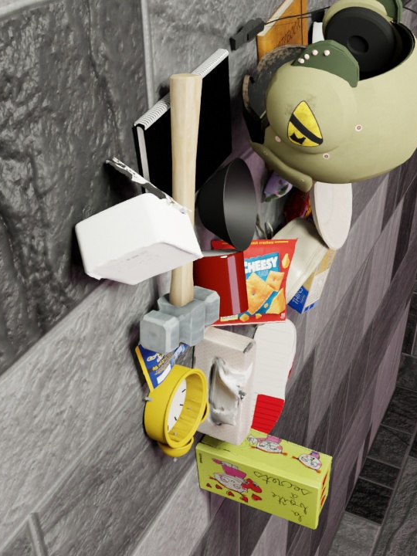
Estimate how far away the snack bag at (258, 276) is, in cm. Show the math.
Edge pixels: (255, 239), (255, 324)
Physical size ≈ 12.8 cm
Size in pixels = 324 − 239 = 85 px
Focal length ≈ 710 px
Distance from the camera = focal length × physical size ÷ size in pixels = 710 × 12.8 ÷ 85 = 106.9 cm
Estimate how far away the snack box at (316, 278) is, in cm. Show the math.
Edge pixels: (335, 252), (291, 308)
Physical size ≈ 13.9 cm
Size in pixels = √((335 − 291)² + (308 − 252)²) = 71 px
Distance from the camera = focal length × physical size ÷ size in pixels = 710 × 13.9 ÷ 71 = 139.0 cm
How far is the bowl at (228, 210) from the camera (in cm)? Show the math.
Edge pixels: (239, 158), (239, 251)
Physical size ≈ 12.5 cm
Size in pixels = 251 − 158 = 93 px
Distance from the camera = focal length × physical size ÷ size in pixels = 710 × 12.5 ÷ 93 = 95.4 cm
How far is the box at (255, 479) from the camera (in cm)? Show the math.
Edge pixels: (195, 447), (328, 493)
Physical size ≈ 24.1 cm
Size in pixels = √((328 − 195)² + (493 − 447)²) = 141 px
Distance from the camera = focal length × physical size ÷ size in pixels = 710 × 24.1 ÷ 141 = 121.4 cm
